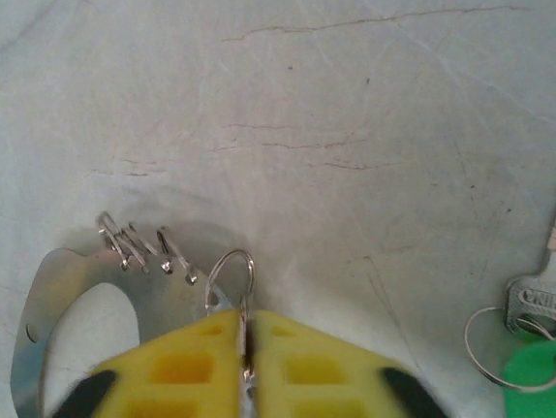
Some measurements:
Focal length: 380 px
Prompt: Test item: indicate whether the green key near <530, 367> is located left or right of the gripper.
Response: right

